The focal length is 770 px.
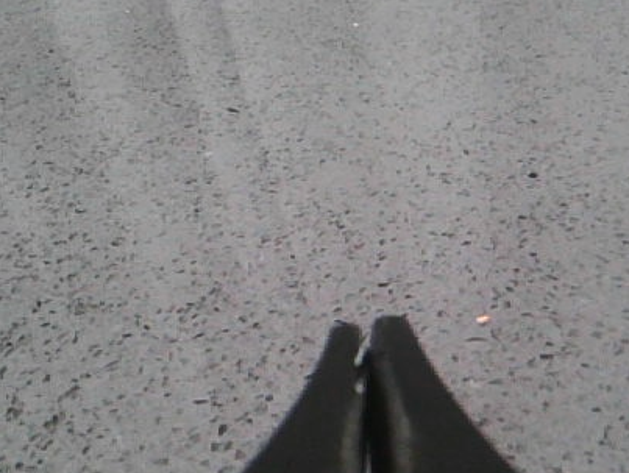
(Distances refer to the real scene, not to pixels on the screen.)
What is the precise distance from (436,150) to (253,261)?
83 millimetres

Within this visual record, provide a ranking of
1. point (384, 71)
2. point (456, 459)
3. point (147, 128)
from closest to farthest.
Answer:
point (456, 459) < point (147, 128) < point (384, 71)

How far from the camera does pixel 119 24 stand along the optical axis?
1.330ft

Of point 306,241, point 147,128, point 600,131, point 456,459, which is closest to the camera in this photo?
point 456,459

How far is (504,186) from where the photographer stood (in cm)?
25.3

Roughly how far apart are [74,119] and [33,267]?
0.097 m

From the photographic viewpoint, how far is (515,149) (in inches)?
10.66

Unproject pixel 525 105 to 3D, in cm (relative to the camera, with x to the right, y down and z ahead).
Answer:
(8.3, -5.1, 29.5)

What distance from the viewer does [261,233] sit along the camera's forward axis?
24.6cm

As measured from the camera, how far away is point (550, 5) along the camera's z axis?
1.226 feet

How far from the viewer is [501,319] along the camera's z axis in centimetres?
20.5

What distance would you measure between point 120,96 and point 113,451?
0.189 m

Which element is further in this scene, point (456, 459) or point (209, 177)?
point (209, 177)

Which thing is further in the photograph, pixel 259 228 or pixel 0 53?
pixel 0 53

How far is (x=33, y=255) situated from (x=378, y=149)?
121 mm

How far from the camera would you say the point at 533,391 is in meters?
0.186

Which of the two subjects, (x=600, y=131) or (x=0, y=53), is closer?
(x=600, y=131)

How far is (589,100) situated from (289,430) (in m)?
0.247

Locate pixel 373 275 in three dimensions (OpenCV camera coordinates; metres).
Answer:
(0.017, 0.011, 0.225)

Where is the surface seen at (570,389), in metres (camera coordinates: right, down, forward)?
(0.061, 0.037, 0.185)

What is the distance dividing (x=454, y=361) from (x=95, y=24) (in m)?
0.298

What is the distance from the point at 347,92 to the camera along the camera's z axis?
0.318 m

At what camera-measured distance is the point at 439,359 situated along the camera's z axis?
0.197 m
